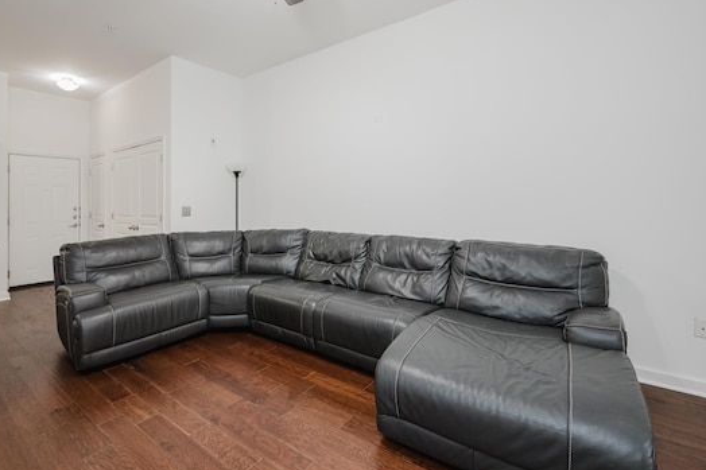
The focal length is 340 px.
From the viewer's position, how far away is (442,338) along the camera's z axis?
6.26 feet

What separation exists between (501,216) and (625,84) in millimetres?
1180

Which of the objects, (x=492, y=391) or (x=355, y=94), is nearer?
(x=492, y=391)

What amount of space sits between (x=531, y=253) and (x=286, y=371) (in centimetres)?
192

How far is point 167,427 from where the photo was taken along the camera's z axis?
5.98 ft

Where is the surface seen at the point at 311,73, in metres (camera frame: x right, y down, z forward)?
(-0.50, -1.94, 3.85)

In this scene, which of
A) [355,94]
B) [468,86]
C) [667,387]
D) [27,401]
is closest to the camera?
[27,401]

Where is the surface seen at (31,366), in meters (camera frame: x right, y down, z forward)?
(-2.41, 0.98, 2.39)

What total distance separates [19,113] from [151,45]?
291 cm

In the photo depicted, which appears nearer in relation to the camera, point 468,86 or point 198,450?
point 198,450

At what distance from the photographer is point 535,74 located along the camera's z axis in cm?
264

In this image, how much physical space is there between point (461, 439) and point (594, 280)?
4.58 feet

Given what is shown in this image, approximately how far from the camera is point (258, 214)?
4.48 metres

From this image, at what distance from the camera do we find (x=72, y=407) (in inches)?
76.8

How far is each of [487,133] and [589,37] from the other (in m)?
0.90

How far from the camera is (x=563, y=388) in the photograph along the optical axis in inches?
57.1

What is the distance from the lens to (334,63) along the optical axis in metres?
3.67

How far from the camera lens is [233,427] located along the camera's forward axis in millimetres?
1849

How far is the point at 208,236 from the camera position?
3.65 m

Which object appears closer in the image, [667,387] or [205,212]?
[667,387]

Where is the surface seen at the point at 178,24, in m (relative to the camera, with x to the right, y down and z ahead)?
(-1.72, -2.07, 3.05)

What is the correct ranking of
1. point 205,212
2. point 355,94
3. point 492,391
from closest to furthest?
1. point 492,391
2. point 355,94
3. point 205,212

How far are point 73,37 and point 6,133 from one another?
1996 millimetres
